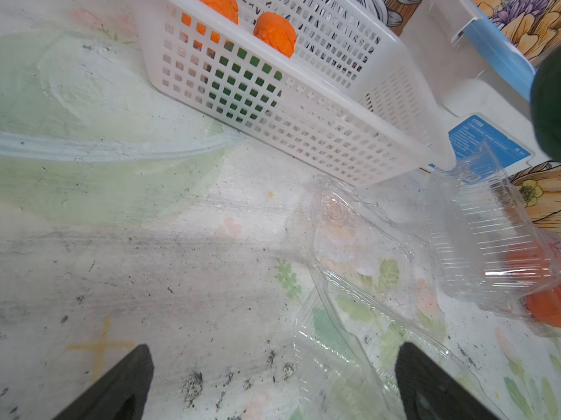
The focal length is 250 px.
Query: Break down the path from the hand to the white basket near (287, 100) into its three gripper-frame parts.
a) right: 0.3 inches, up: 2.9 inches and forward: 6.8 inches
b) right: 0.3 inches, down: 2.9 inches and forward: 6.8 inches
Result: a
